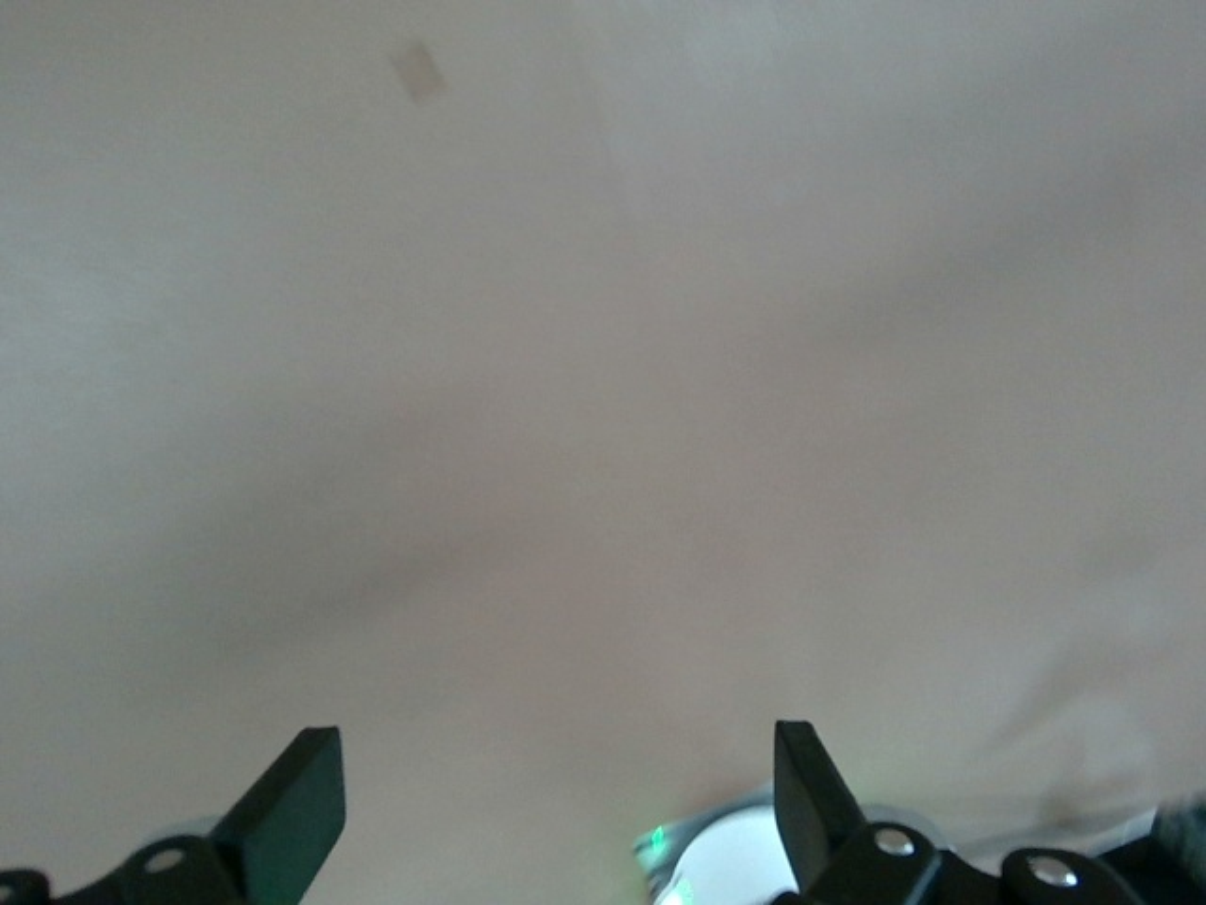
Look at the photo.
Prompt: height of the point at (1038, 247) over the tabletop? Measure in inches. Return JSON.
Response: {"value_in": 0.0}

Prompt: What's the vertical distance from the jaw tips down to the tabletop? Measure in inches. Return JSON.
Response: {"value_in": 14.6}

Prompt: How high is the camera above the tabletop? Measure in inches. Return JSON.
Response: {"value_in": 19.9}

